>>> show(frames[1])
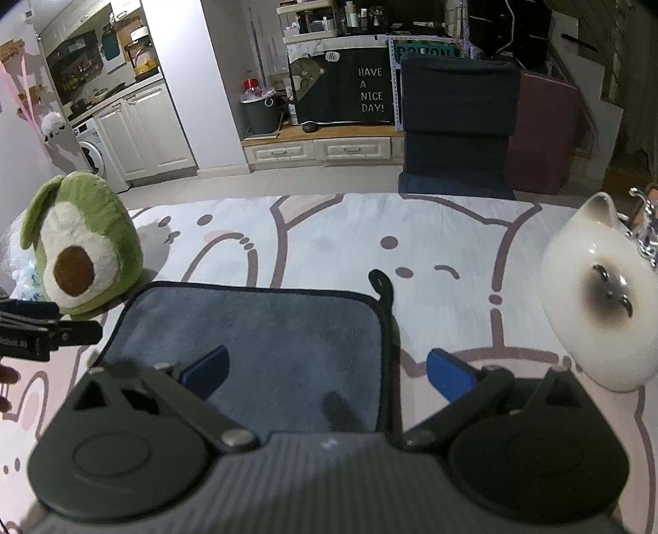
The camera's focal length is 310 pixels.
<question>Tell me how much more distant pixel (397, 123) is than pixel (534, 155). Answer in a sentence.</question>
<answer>Depth difference is 0.34m.</answer>
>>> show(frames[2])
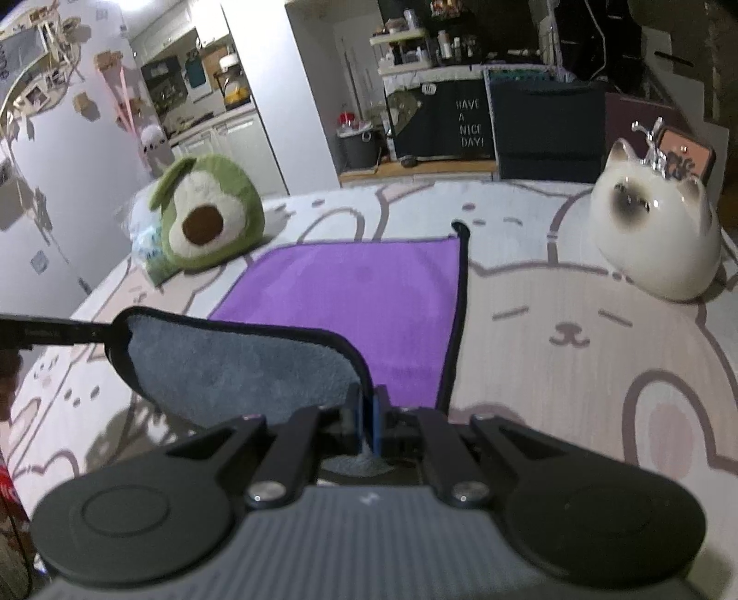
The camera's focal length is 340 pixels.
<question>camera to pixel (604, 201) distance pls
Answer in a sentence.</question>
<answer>The depth is 0.28m.</answer>
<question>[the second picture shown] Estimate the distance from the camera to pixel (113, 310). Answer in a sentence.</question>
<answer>The depth is 0.50m.</answer>
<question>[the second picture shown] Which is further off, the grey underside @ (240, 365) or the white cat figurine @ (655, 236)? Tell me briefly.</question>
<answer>the white cat figurine</answer>
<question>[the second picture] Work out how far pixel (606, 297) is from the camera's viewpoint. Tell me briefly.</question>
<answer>About 0.27m.</answer>
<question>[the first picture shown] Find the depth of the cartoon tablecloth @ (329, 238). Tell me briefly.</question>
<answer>About 0.35m.</answer>
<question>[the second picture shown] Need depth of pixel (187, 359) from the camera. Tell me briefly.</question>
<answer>About 0.20m.</answer>
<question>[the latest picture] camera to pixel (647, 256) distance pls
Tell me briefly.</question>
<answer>Somewhere near 0.24m.</answer>
